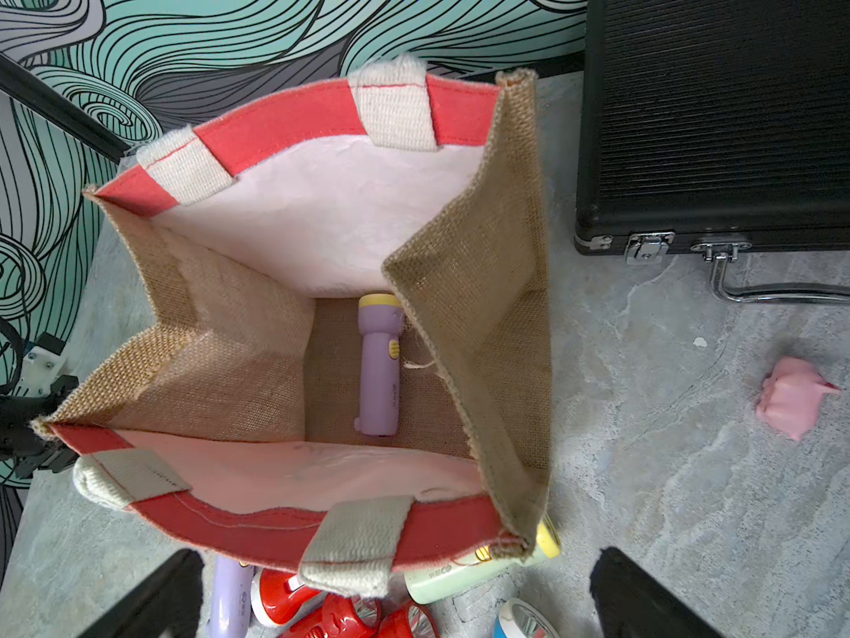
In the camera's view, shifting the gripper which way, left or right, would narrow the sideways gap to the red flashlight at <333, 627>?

Left

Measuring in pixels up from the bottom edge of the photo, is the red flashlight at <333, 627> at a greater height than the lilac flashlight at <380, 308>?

No

